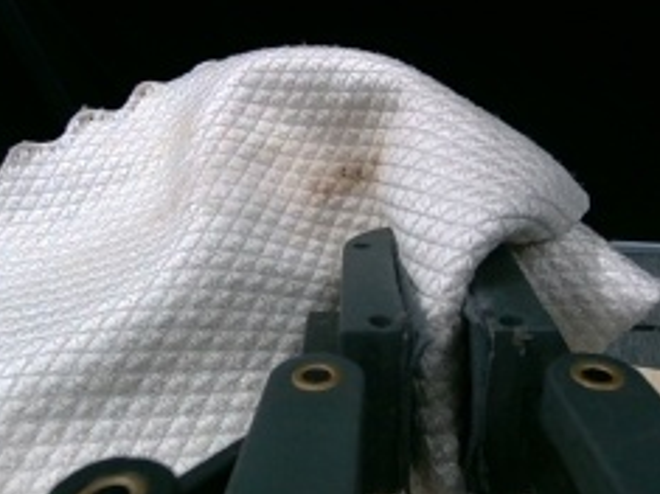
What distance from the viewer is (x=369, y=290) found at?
8.7 centimetres

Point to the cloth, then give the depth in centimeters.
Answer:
(200, 265), 11.2 centimeters

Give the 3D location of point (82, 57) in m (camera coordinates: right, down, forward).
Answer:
(-0.533, -0.412, 1.350)

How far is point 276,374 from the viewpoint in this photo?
2.83 inches

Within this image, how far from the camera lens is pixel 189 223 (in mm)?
120

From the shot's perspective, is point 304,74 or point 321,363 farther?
point 304,74

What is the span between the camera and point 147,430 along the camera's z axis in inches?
4.09

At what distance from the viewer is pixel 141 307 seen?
10.7cm

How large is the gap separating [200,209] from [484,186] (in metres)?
0.06

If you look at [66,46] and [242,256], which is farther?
[66,46]

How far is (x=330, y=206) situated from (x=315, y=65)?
32mm

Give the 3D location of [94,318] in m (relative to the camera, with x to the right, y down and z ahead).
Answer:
(-0.041, 0.012, 0.109)

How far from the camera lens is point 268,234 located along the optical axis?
122 millimetres

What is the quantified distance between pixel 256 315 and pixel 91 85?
4.706 ft

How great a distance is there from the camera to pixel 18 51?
1.33 m

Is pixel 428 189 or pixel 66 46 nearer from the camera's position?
pixel 428 189

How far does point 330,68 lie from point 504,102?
985 millimetres

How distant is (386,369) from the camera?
78 millimetres
